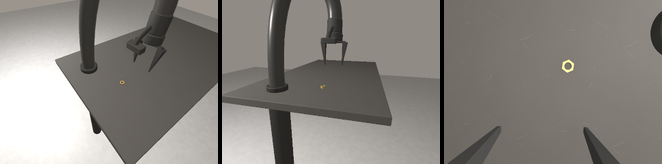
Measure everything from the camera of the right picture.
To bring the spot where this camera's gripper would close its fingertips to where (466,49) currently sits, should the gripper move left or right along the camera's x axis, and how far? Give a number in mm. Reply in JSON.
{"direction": "left", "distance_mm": 146}

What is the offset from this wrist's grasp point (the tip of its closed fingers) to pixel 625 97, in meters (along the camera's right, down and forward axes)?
(0.143, -0.016, 0.092)

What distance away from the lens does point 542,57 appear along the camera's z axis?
0.190 m

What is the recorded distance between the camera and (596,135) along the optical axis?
199 mm

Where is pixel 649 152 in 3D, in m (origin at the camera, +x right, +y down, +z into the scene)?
(0.184, 0.133, 0.201)

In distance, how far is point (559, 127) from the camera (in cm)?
19.9

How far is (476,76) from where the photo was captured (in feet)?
0.635

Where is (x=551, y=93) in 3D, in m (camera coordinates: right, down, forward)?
(-0.002, 0.022, 0.194)

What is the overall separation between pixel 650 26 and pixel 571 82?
16.8cm

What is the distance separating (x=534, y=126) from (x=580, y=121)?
0.285ft

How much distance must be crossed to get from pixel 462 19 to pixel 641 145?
39.9 centimetres

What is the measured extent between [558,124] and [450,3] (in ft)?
0.943

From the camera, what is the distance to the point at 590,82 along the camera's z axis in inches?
7.56

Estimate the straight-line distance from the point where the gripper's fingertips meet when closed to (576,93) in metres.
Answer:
0.109

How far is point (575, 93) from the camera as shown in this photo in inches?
7.63

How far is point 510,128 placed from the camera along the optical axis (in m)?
0.200

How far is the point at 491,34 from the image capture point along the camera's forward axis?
0.188 meters

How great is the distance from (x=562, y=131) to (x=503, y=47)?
0.614 ft

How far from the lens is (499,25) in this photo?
18.6 cm

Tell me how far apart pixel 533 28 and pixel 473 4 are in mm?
110

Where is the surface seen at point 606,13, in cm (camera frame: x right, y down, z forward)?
(9.2, -11.8, 18.3)
